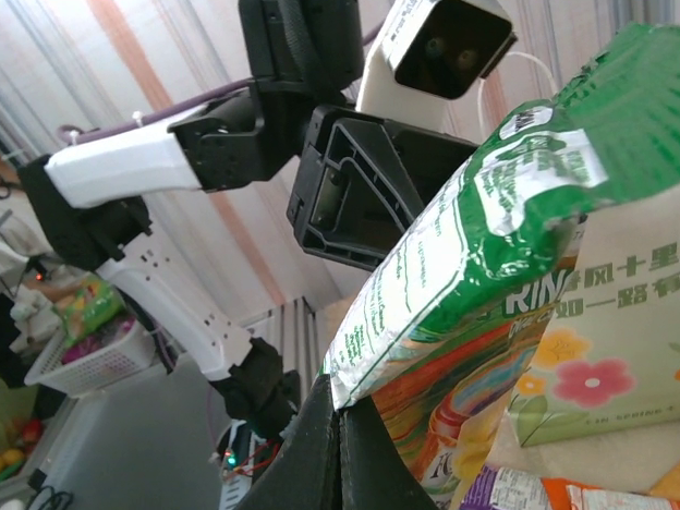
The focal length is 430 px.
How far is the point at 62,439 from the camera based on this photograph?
821mm

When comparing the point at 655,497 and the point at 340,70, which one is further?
the point at 655,497

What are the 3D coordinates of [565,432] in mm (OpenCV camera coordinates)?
(225, 177, 430)

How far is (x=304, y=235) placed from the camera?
21.3 cm

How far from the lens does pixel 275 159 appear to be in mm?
306

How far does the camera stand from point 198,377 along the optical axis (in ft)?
2.661

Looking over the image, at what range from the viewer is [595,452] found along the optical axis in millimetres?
428

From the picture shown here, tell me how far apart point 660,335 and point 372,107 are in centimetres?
30.8

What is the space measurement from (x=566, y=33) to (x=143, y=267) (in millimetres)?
746

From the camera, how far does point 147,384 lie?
866 mm

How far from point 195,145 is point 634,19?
0.761 meters

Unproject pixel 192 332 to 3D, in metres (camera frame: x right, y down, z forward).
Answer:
(-0.176, 0.093, 0.508)

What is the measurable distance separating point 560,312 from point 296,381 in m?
0.449

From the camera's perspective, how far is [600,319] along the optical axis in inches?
13.46

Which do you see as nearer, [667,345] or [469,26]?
[469,26]

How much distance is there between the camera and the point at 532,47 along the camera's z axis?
71.6cm

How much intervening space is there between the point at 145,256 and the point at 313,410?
1.496ft

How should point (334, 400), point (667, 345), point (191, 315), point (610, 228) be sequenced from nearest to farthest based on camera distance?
point (334, 400)
point (610, 228)
point (667, 345)
point (191, 315)

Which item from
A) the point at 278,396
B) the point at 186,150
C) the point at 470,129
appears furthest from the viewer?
the point at 470,129

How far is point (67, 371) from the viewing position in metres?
0.865

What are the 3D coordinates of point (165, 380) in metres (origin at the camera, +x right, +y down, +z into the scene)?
(-0.350, 0.251, 0.851)

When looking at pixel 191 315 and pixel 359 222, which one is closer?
pixel 359 222
